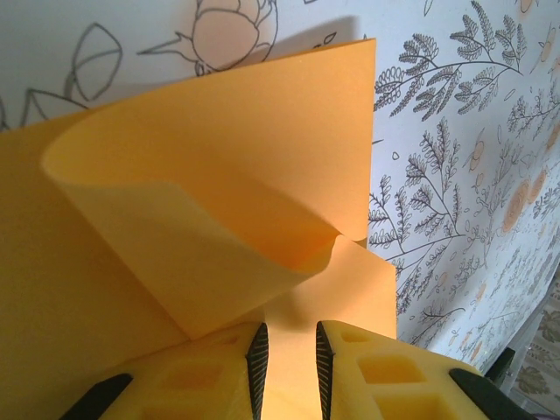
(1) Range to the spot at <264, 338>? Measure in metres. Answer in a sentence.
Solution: The z-distance from the camera to the spot at <264, 338> is 0.08 metres.
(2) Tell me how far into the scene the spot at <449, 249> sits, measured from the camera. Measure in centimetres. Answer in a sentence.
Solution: Along the camera's viewing axis, the spot at <449, 249> is 17 centimetres out.
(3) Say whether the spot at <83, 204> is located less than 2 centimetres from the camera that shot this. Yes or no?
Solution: no
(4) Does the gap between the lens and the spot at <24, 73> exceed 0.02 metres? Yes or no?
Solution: yes
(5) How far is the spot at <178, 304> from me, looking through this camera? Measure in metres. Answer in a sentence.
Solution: In this image, the depth of the spot at <178, 304> is roughly 0.07 metres.
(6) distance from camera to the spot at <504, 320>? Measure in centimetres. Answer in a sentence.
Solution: The estimated depth of the spot at <504, 320> from the camera is 37 centimetres.
